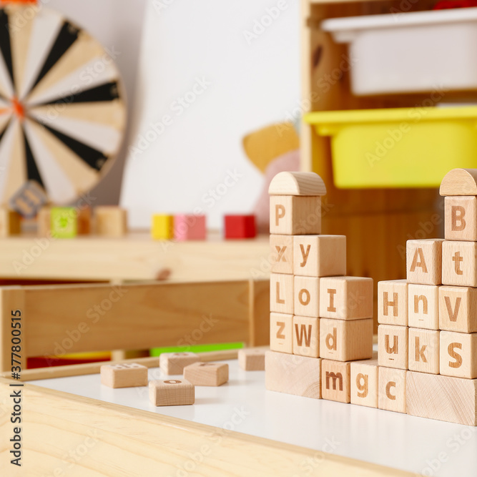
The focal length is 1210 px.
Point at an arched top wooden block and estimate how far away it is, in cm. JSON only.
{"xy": [473, 183], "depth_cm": 96.0}
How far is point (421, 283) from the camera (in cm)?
98.9
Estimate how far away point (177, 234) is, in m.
2.308
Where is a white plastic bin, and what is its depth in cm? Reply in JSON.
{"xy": [425, 49], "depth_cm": 196.6}
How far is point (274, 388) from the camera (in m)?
1.095
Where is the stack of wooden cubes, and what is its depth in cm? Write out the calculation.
Pixel: (312, 297)
Edge pixels: (297, 172), (325, 397)
Size in pixels = √((325 − 297)² + (397 − 172)²) = 227 px
Physical size ≈ 20.1 cm
Distance = focal length × physical size / size in pixels = 1210 × 20.1 / 227 = 107.1 cm
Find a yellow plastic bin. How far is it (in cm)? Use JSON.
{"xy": [413, 144], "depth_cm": 197.2}
